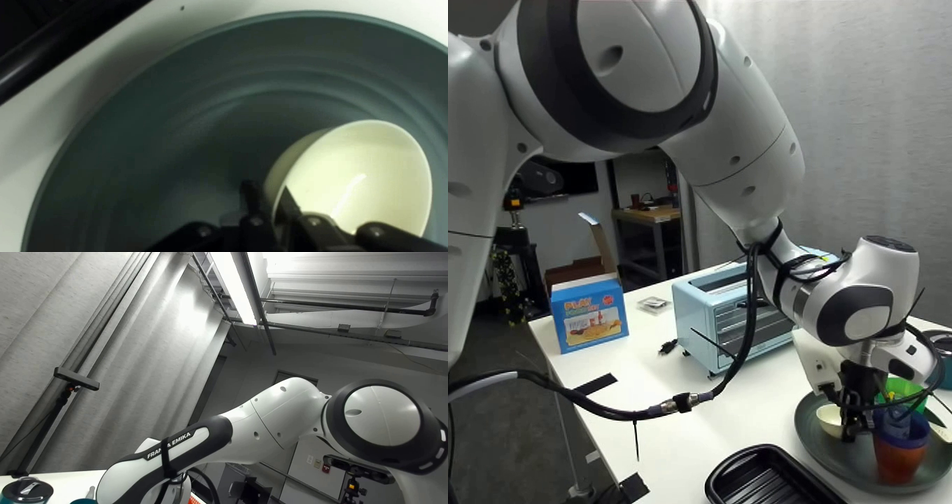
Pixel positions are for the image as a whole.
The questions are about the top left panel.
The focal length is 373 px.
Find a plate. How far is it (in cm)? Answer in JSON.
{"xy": [151, 141], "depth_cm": 17.3}
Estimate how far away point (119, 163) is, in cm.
17.2
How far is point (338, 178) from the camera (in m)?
0.170
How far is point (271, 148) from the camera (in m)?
0.188
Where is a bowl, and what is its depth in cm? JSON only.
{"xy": [369, 172], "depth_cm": 16.9}
